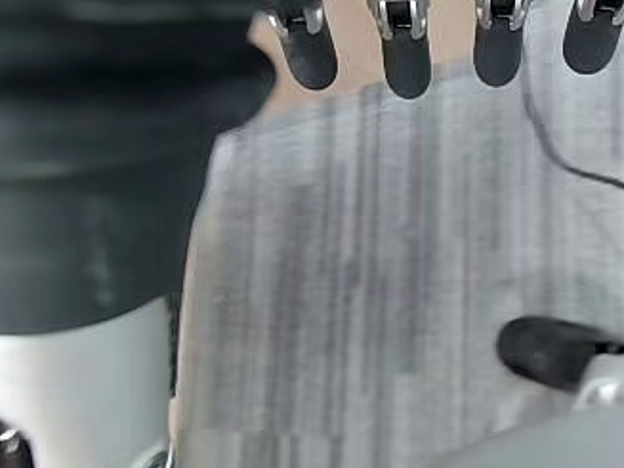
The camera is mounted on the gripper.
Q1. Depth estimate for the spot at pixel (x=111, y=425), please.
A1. ~8 cm

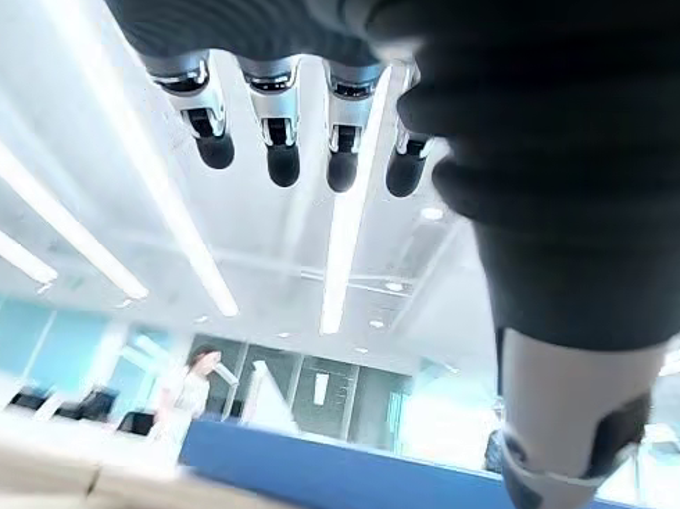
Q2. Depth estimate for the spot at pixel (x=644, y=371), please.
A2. ~7 cm

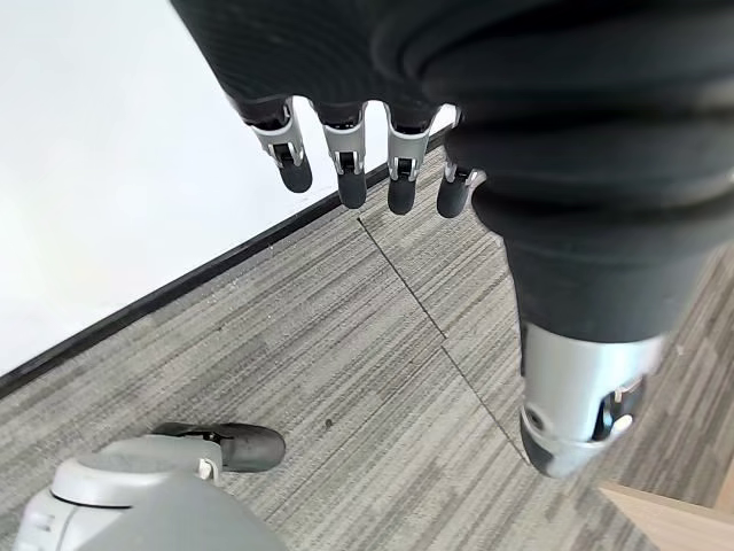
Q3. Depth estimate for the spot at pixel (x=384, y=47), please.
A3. ~6 cm

